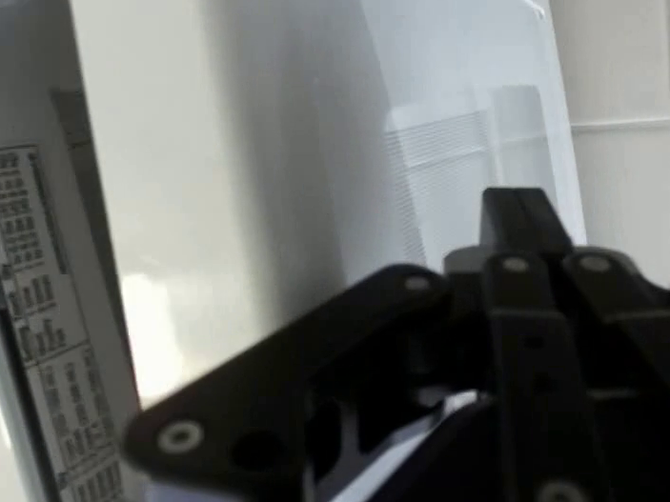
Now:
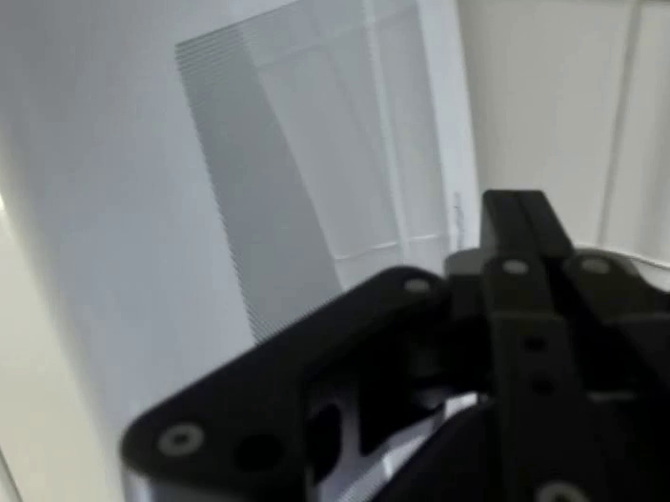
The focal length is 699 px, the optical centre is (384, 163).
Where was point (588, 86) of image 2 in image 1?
[647, 216]
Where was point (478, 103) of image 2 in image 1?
hidden
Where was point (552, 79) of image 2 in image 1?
[609, 214]
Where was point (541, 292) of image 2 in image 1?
on the gripper
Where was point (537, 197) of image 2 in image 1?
on the gripper
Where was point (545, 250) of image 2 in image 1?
on the gripper
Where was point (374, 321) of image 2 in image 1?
on the gripper
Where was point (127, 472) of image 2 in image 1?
on the gripper
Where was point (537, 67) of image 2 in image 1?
[591, 203]
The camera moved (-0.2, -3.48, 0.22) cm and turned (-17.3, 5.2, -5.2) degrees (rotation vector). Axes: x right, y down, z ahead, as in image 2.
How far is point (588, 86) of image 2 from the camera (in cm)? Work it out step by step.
In image 1: (647, 216)
Lens distortion: small
With the camera's turn undone = (647, 216) rotated by (17.3, -5.2, 5.2) degrees = (584, 25)
Disparity in y = 25 - 86 = -61 px
Pixels from centre = 25 - 163 = -138 px
Depth = (focal length * move down - pixels from centre * move ahead) / disparity = (699 * (-3.48) - (-138) * 0.22) / (-61) = (-2432.52 - (-30.36)) / (-61) = -2402.16 / (-61) = 39.4 cm
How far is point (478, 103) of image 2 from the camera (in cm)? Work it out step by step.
In image 1: hidden, so can't triangulate
Depth by eye ≈ 42.1 cm
